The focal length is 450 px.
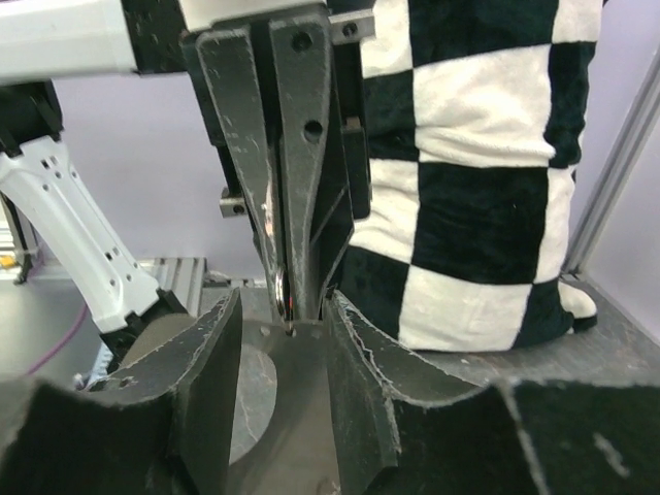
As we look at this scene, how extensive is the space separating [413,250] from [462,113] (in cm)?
17.7

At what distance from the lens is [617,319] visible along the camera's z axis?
0.778 metres

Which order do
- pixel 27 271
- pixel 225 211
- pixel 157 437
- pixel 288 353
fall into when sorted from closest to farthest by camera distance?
pixel 157 437 → pixel 288 353 → pixel 225 211 → pixel 27 271

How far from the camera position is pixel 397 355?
0.303 ft

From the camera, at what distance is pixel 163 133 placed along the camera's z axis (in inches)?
26.61

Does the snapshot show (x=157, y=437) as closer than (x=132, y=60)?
Yes

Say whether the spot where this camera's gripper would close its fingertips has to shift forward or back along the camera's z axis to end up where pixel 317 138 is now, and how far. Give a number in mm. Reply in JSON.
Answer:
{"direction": "forward", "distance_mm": 26}

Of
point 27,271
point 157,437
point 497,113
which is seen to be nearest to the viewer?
point 157,437

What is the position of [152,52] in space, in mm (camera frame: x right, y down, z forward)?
(-115, -126, 277)

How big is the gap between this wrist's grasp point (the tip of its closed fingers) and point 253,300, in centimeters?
58.5

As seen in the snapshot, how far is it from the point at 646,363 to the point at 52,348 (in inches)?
33.41

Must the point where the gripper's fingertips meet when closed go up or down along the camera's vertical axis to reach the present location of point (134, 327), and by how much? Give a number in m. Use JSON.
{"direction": "down", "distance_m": 0.064}

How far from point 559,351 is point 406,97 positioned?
44.5 centimetres

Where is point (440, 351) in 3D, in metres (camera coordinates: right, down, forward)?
(0.156, 0.148, 0.651)

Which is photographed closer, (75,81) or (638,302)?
(75,81)

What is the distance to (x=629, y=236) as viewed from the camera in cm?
81.6

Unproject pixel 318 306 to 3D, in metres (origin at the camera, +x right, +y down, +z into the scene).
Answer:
(-0.005, 0.024, 0.181)

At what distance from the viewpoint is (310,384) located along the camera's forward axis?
158 millimetres

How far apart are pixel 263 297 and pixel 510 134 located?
1.406 ft

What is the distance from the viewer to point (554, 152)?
1.794 feet

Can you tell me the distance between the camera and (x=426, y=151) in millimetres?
550

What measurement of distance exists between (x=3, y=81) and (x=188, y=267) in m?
0.465

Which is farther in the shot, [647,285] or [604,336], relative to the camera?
[647,285]

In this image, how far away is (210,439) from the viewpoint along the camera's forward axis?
0.091 meters

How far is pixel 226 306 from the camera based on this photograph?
0.124 meters

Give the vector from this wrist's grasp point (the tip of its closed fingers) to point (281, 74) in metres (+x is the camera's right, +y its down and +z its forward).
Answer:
(-0.003, -0.083, 0.020)

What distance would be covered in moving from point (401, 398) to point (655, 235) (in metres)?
0.874
